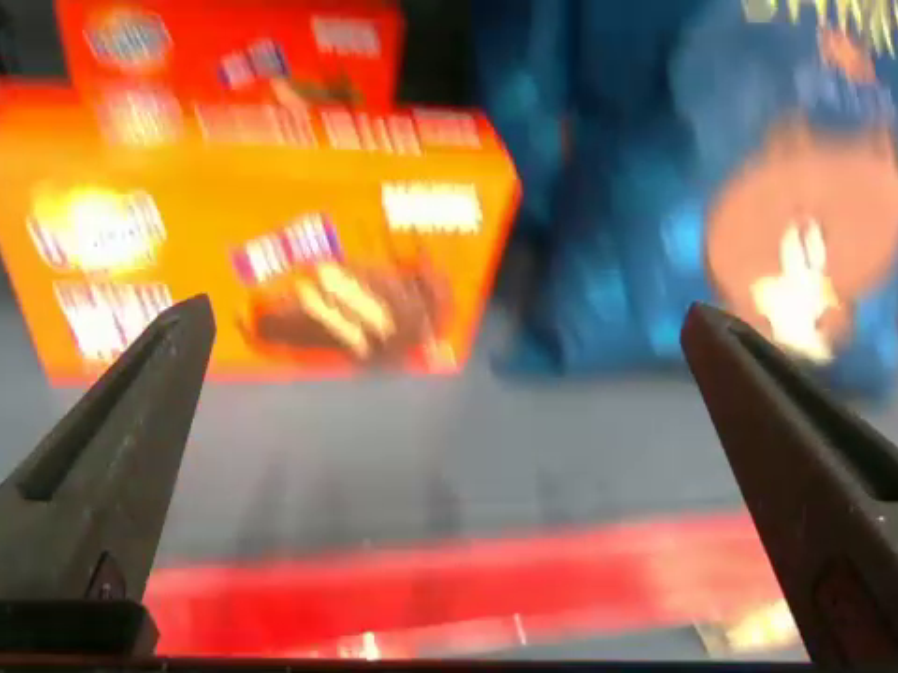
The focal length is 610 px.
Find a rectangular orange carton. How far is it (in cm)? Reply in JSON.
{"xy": [322, 214], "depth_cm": 22.3}
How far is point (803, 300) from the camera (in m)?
0.252
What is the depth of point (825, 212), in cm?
24.1
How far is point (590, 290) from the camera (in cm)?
26.7
